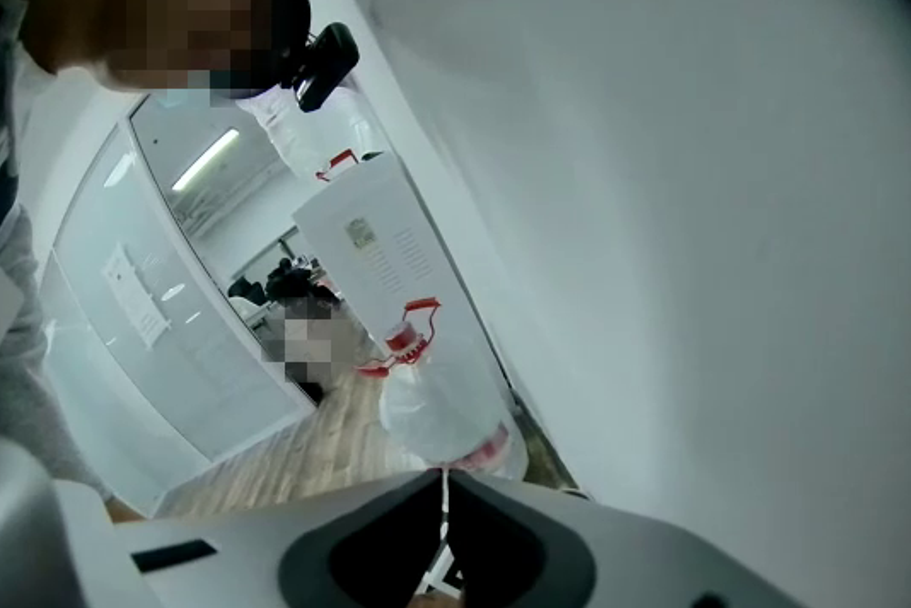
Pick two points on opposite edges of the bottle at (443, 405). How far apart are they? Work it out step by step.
True size ≈ 23.7 cm
Endpoints: (396, 441), (488, 373)
Apparent size = √((488 − 396)² + (441 − 373)²) = 114 px
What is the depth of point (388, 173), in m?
0.50
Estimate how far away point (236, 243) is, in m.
3.56
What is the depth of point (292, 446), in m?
1.35
